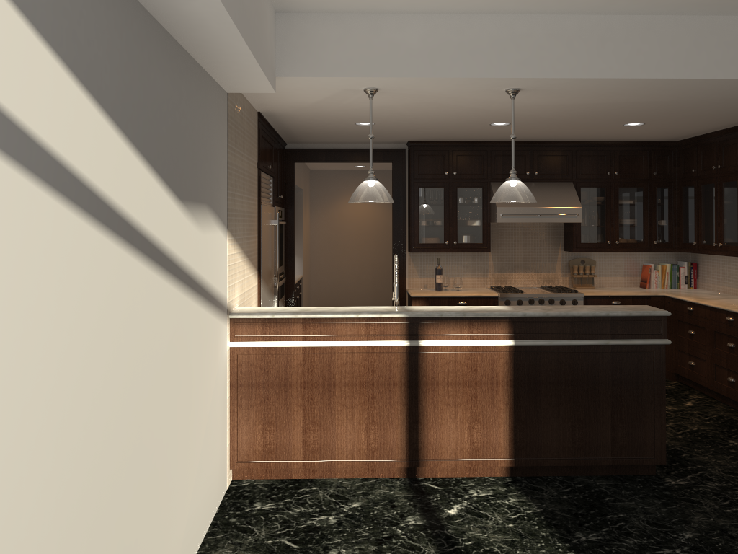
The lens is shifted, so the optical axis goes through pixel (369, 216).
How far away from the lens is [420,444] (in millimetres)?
4104

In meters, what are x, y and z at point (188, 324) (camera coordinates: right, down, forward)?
(-0.87, 0.52, 3.06)

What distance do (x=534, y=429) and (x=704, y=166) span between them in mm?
4019

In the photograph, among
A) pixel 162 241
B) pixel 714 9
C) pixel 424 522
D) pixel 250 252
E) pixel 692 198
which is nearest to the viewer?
pixel 162 241

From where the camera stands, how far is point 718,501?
3.80m

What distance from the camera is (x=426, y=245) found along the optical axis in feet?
23.4

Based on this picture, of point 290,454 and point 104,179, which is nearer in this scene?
point 104,179

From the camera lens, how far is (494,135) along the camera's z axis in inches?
264

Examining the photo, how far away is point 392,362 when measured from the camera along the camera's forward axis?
4.11 m

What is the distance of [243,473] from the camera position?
13.6 feet

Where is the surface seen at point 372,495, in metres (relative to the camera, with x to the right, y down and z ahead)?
(0.02, 1.71, 3.90)

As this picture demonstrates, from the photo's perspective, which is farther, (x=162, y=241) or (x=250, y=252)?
(x=250, y=252)

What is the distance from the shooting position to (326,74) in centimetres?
403

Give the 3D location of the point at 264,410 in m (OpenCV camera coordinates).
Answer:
(-0.67, 1.24, 4.08)

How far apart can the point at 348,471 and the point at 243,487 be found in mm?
672

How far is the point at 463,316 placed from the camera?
4.09 m

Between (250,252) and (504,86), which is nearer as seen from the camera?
(504,86)

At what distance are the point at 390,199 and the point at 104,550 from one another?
2763 millimetres

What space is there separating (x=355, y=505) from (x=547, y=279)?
4390 mm

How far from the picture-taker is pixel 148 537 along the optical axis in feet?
8.07

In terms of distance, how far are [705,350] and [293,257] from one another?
438 centimetres

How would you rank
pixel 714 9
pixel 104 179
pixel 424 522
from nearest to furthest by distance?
pixel 104 179 < pixel 424 522 < pixel 714 9

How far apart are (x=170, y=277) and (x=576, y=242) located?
544cm
